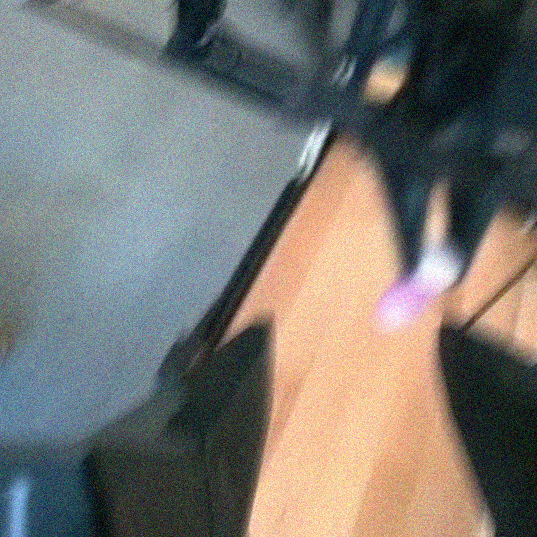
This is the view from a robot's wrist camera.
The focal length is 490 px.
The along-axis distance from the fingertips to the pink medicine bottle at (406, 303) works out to 17.6 cm.
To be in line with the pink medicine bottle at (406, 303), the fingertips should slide 5.5 cm right.
